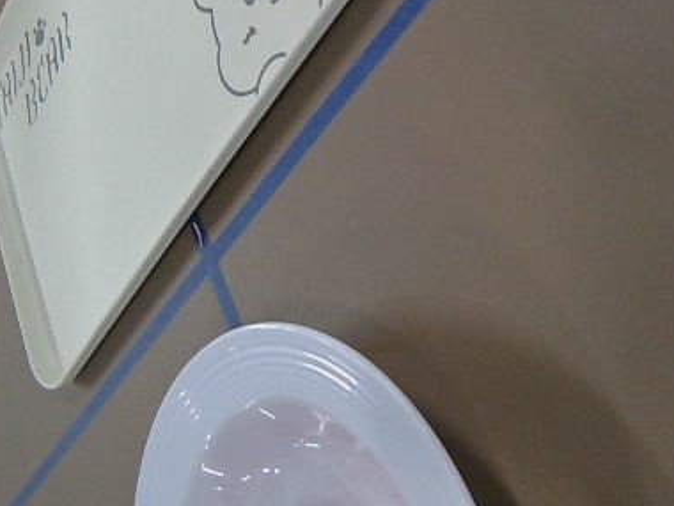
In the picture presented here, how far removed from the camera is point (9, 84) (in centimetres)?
60.5

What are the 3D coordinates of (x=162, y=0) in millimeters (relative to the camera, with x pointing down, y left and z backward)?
(-137, 95, -445)

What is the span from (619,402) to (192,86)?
0.271 m

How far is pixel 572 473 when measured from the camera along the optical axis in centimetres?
26.3

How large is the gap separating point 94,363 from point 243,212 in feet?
0.572

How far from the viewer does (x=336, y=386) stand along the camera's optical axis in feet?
0.969

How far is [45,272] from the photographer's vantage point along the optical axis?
0.555 meters

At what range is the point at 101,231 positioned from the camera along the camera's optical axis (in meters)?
0.495

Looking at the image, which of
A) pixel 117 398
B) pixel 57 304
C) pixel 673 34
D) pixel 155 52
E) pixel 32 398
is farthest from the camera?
pixel 32 398

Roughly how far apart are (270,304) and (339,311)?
0.046 metres

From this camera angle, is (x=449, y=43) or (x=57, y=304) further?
(x=57, y=304)

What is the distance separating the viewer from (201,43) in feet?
1.366

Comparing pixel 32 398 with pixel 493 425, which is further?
pixel 32 398

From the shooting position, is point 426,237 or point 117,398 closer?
point 426,237

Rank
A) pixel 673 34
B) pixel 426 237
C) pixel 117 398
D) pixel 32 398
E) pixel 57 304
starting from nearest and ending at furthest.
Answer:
pixel 673 34 < pixel 426 237 < pixel 117 398 < pixel 57 304 < pixel 32 398

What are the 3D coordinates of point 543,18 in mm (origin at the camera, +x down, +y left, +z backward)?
(-79, -69, -267)

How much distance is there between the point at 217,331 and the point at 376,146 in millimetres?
139

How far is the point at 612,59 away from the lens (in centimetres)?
24.9

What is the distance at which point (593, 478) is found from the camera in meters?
0.257

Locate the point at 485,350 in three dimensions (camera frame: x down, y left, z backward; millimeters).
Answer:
(34, -52, -288)

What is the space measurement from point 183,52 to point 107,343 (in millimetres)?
179

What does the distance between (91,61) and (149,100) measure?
7.8 cm

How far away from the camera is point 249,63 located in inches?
15.19
